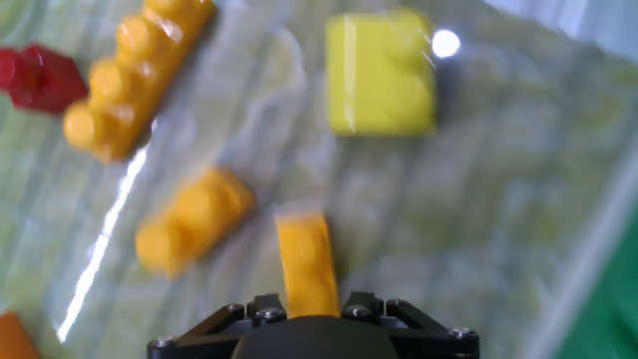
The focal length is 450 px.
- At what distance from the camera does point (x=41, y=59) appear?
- Looks like 28.2 cm.
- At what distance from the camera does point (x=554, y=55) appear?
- Looks like 29.2 cm.
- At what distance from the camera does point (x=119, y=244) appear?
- Looks like 31.3 cm.
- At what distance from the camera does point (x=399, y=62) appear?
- Looks like 25.3 cm.
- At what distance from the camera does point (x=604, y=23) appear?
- Looks like 29.1 cm.
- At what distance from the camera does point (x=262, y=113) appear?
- Looks like 30.7 cm.
